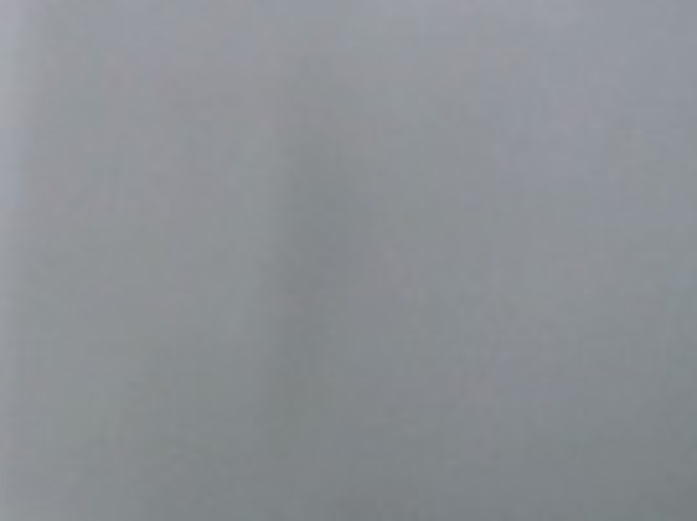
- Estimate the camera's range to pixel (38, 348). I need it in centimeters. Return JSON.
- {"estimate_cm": 5.6}
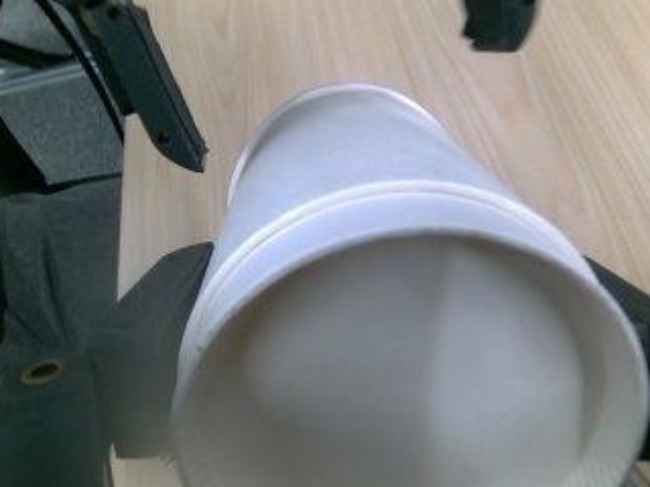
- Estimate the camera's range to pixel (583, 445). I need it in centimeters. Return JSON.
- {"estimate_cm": 7.4}
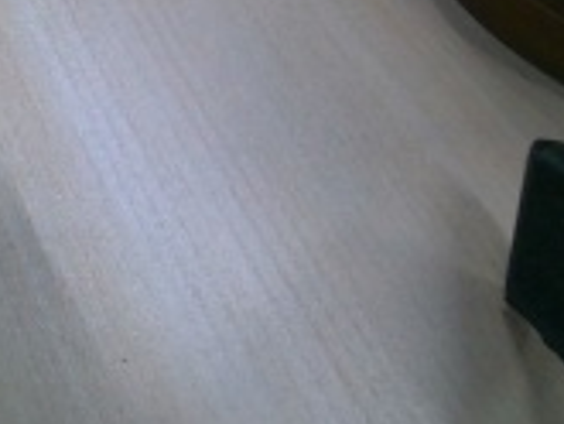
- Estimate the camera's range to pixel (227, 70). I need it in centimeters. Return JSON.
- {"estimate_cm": 11.7}
